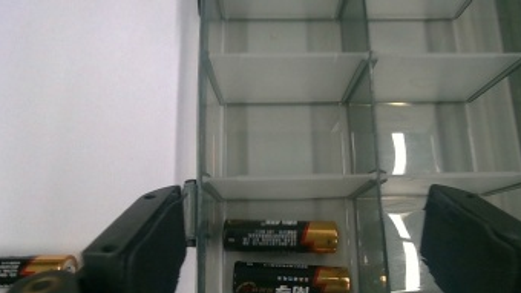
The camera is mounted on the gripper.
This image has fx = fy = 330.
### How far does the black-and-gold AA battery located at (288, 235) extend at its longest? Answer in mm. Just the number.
49

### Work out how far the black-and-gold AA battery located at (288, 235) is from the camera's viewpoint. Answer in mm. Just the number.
143

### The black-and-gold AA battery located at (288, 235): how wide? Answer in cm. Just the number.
1.3

